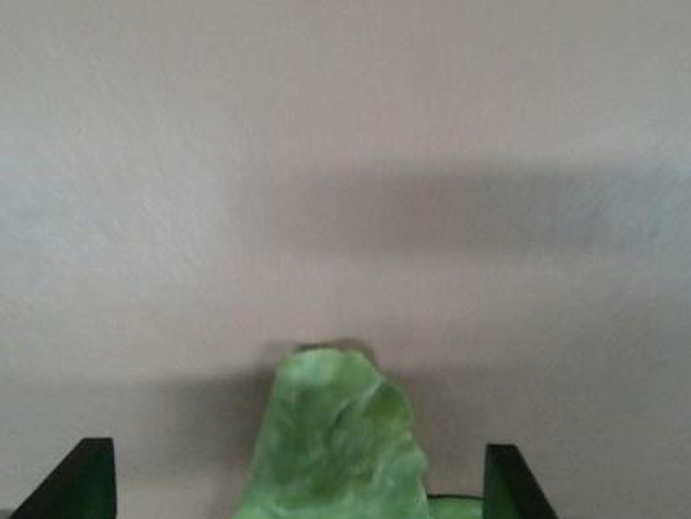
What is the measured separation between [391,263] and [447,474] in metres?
0.073

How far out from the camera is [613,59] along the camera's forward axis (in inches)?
8.05

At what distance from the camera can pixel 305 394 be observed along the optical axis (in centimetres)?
19.8

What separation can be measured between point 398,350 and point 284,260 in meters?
0.048

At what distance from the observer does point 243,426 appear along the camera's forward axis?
21.1 cm

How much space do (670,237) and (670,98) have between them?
46 millimetres

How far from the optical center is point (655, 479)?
0.714 feet

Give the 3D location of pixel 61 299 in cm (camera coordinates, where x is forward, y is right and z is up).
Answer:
(20.5, -9.3, -1.3)

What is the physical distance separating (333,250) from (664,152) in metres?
0.114

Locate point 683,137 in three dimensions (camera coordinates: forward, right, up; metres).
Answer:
(0.208, 0.112, 0.040)

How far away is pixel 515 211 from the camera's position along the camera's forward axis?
20.8cm

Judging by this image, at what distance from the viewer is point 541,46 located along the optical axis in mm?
203

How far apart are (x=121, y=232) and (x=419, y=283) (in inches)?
3.88

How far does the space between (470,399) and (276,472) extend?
6.8 cm

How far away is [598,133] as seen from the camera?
0.206 m

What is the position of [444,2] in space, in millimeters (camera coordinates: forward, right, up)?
(201, 32, 83)

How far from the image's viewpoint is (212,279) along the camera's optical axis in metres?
0.207

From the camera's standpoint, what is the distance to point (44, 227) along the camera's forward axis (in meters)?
0.203
